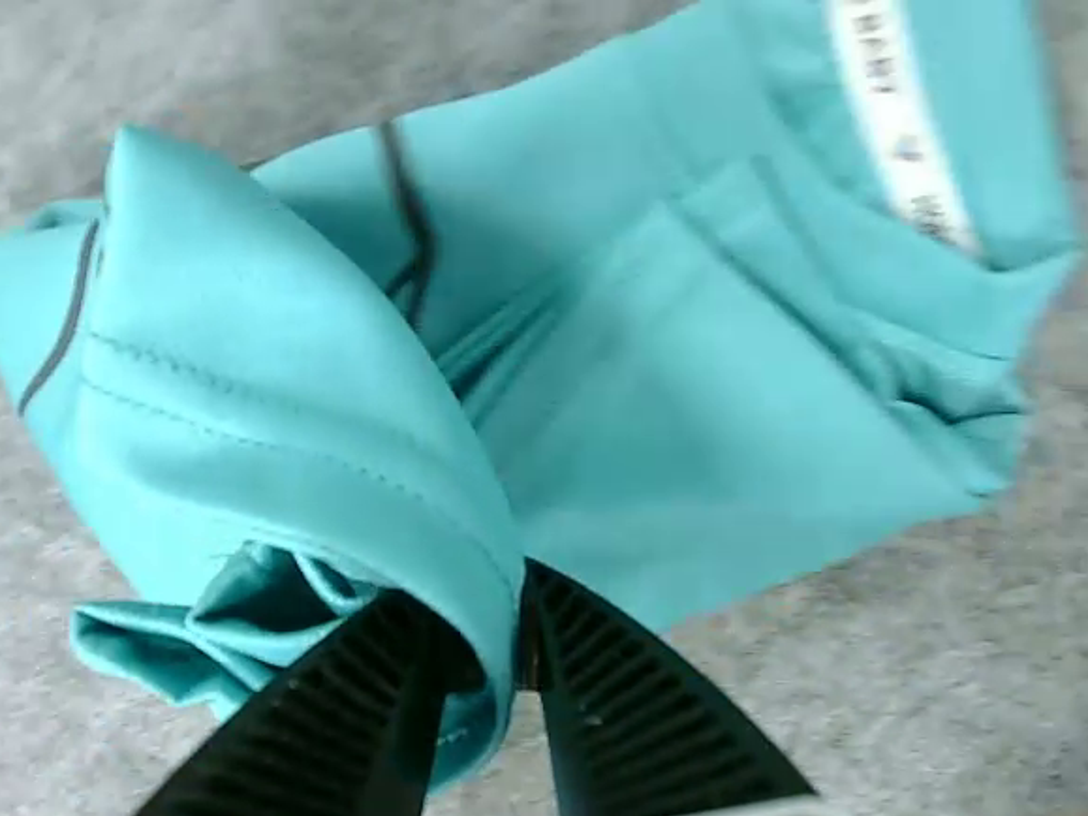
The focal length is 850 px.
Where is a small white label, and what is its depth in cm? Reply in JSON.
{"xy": [919, 202], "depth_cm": 17.3}
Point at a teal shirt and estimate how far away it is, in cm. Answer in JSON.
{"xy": [611, 318], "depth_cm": 17.8}
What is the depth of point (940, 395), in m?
0.179
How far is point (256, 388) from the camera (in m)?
0.116
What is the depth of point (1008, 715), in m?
0.223
